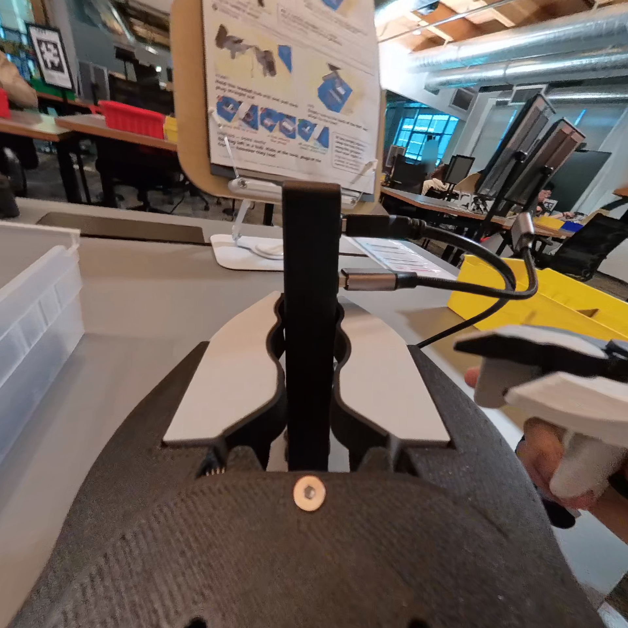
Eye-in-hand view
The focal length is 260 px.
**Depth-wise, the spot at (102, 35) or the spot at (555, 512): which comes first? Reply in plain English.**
Should be the spot at (555, 512).

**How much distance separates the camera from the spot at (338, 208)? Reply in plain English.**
Somewhere near 9.6 centimeters.

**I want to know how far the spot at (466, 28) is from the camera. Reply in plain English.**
Its depth is about 485.9 centimeters.

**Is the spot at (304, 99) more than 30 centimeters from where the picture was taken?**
Yes

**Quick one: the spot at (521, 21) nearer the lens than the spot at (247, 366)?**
No

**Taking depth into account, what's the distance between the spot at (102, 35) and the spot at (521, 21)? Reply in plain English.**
Looks like 732.9 centimeters.

